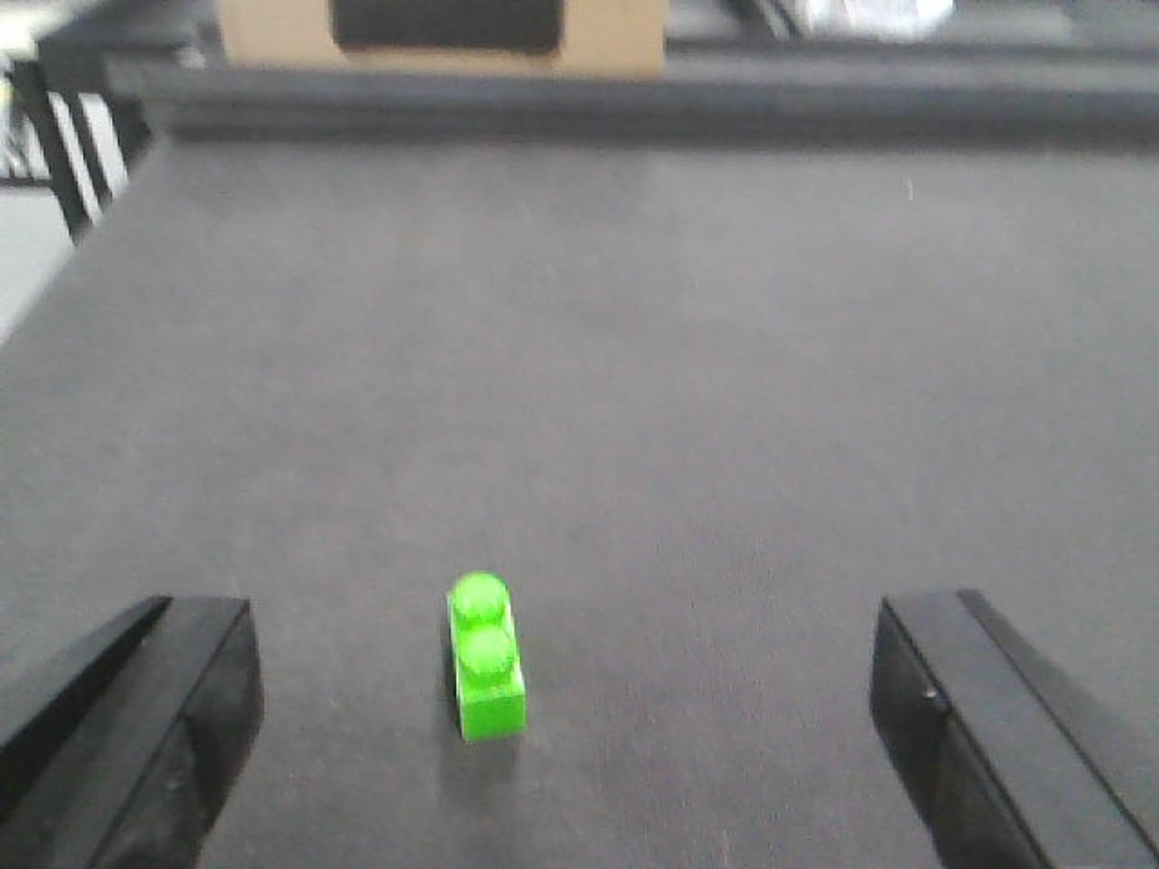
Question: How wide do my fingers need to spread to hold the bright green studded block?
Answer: 3.0 centimeters

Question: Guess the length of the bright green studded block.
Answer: 7.8 centimeters

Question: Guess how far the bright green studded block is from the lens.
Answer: 42.1 centimeters

